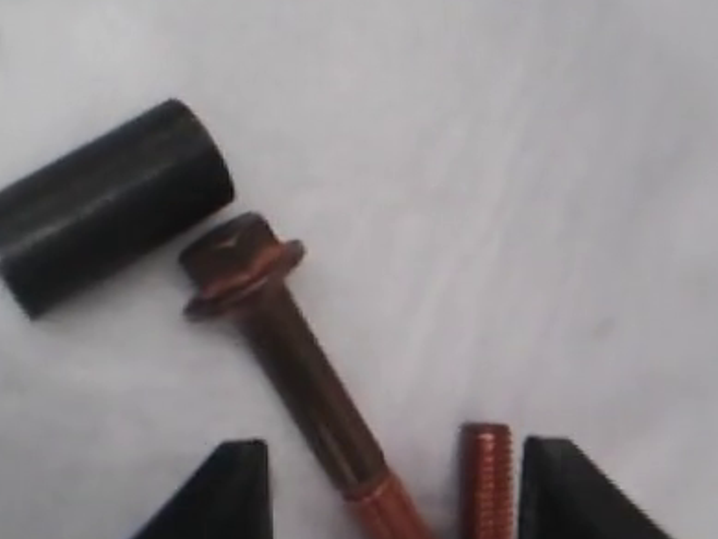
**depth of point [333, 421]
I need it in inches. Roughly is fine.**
Relative to the camera, point [333, 421] sits at a depth of 6 in.

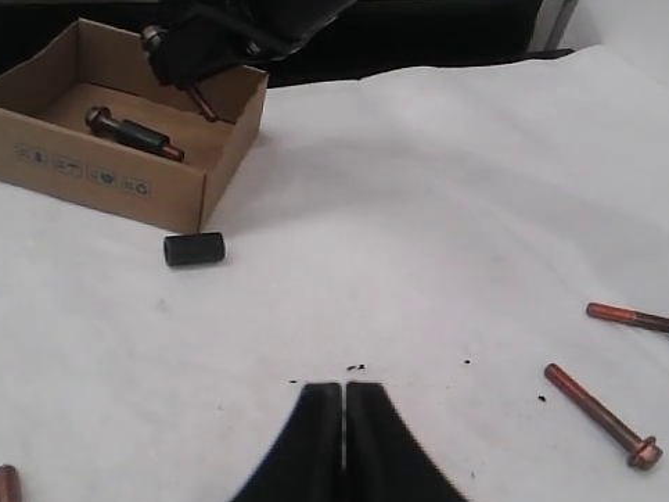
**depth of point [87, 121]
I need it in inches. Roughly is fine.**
Relative to the camera, point [87, 121] sits at a depth of 18 in.

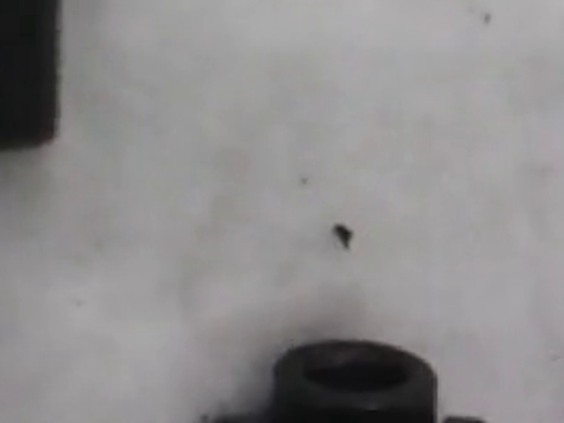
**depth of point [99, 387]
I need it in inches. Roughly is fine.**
Relative to the camera, point [99, 387] sits at a depth of 5 in.

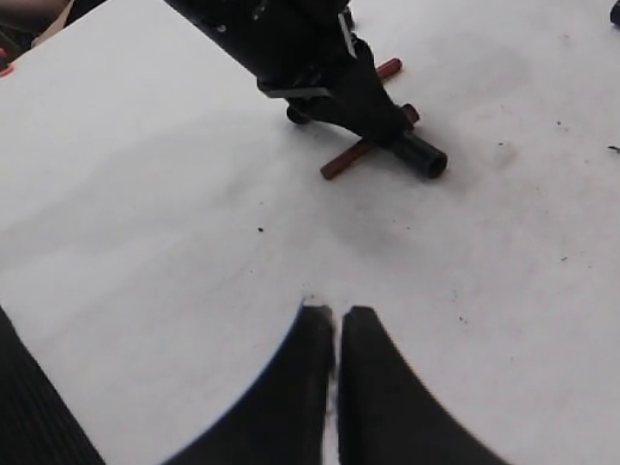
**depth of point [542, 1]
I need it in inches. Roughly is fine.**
Relative to the camera, point [542, 1] sits at a depth of 17 in.

